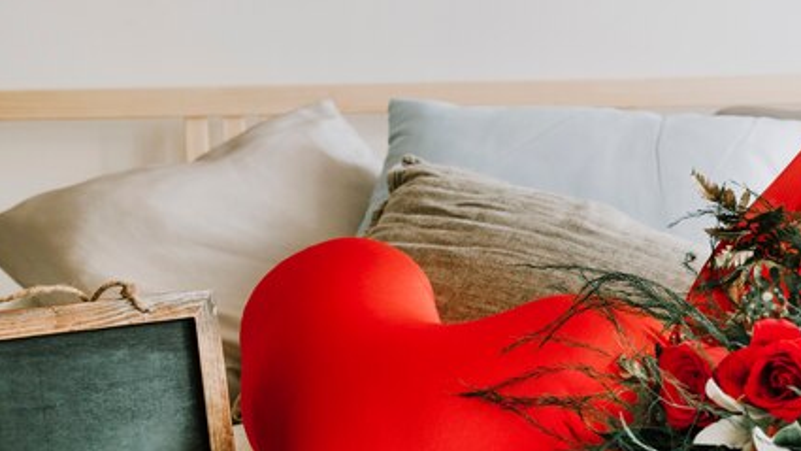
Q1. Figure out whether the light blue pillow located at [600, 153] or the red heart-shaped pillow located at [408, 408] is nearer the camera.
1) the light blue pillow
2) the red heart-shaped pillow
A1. 2

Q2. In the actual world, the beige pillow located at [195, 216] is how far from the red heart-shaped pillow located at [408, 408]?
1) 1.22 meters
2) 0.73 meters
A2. 2

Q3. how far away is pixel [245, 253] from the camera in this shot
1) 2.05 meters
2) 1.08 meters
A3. 1

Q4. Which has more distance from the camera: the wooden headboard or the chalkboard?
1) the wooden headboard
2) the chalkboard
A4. 1

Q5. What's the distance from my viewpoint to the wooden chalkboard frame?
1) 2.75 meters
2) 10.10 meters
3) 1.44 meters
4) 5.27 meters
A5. 3

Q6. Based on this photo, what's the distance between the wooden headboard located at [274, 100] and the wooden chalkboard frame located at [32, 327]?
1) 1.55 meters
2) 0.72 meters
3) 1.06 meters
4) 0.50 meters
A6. 3

